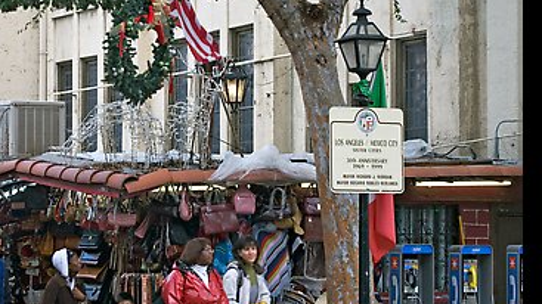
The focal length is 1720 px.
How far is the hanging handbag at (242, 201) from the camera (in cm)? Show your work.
Edge pixels: (244, 187), (244, 215)
Real size ≈ 31.5 cm
Apparent size = 215 - 187 = 28 px
Depth = focal length × real size / apparent size = 1720 × 31.5 / 28 = 1935.0 cm
